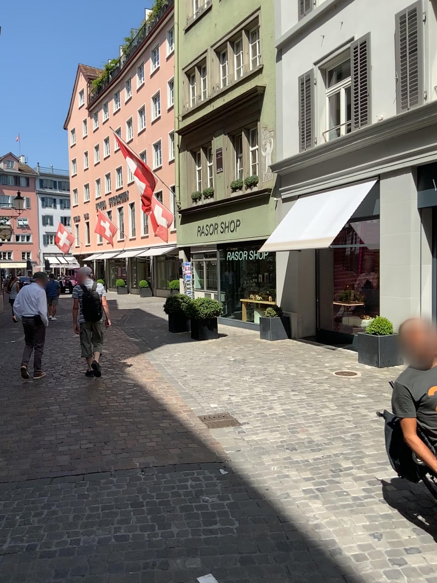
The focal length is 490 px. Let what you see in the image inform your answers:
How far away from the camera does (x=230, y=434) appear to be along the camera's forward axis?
4.69 metres

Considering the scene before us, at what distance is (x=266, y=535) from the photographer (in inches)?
117

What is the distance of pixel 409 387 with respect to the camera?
310cm

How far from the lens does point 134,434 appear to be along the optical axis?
4.72 m

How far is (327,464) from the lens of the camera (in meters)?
4.00

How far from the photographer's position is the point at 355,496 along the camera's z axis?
3455mm

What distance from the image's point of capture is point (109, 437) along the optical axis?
465 centimetres

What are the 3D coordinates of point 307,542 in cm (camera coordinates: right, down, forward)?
(53, 151, 290)

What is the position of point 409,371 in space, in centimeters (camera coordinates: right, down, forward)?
(124, 53, 317)

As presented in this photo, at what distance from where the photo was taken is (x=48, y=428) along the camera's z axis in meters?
4.88

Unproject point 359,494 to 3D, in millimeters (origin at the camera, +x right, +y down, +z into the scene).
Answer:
(1007, 1467, 3486)

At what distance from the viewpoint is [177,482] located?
369 cm

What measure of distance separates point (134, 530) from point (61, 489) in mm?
864

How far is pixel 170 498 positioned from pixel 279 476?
901 mm
